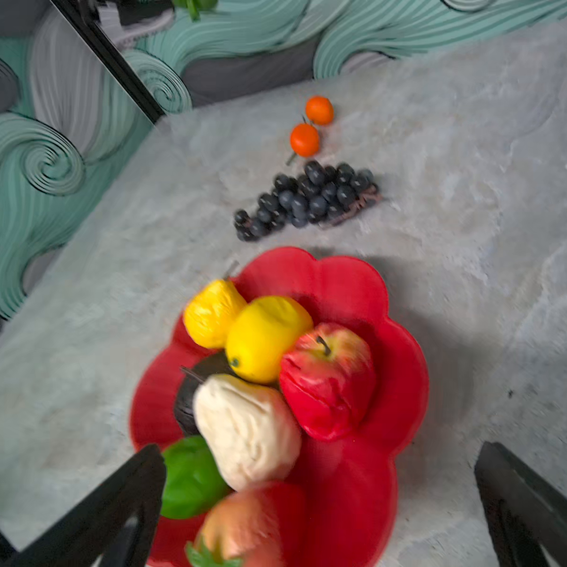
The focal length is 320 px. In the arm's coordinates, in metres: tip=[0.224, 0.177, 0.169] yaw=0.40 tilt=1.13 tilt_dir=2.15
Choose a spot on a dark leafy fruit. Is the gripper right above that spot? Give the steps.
Dark leafy fruit: pixel (317, 203)
Where the gripper would land: (388, 491)
Error right in the image ≈ -0.042 m
Error up in the image ≈ 0.247 m
Image right, in the arm's axes = (cos(yaw), sin(yaw)) = (cos(0.40), sin(0.40)) = (0.921, 0.389)
Image up, in the arm's axes = (-sin(yaw), cos(yaw)) = (-0.389, 0.921)
Move = error right * image right + error up * image up = -0.042 * (0.921, 0.389) + 0.247 * (-0.389, 0.921) = (-0.135, 0.211) m
New position = tip + move = (0.224, 0.177) + (-0.135, 0.211) = (0.089, 0.388) m
Length of the move = sqrt((-0.135)^2 + 0.211^2) = 0.250 m
Lined up (within 0.02 m)? 0.250 >= 0.02, so no
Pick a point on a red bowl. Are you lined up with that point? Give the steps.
Red bowl: pixel (342, 471)
Where the gripper would land: (388, 491)
Error right in the image ≈ -0.040 m
Error up in the image ≈ 0.016 m
Image right, in the arm's axes = (cos(yaw), sin(yaw)) = (cos(0.40), sin(0.40)) = (0.921, 0.389)
Image up, in the arm's axes = (-sin(yaw), cos(yaw)) = (-0.389, 0.921)
Move = error right * image right + error up * image up = -0.040 * (0.921, 0.389) + 0.016 * (-0.389, 0.921) = (-0.043, -0.001) m
New position = tip + move = (0.224, 0.177) + (-0.043, -0.001) = (0.181, 0.176) m
Length of the move = sqrt((-0.043)^2 + (-0.001)^2) = 0.043 m
Lined up (within 0.02 m)? 0.043 >= 0.02, so no
